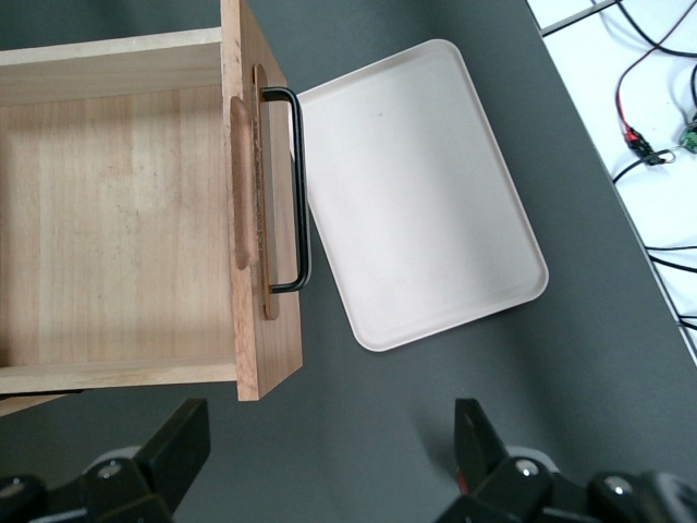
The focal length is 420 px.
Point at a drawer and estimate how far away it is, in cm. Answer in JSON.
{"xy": [120, 218], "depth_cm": 40.9}
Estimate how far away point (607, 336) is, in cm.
53.7
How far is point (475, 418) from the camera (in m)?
0.122
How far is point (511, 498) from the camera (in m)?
0.082
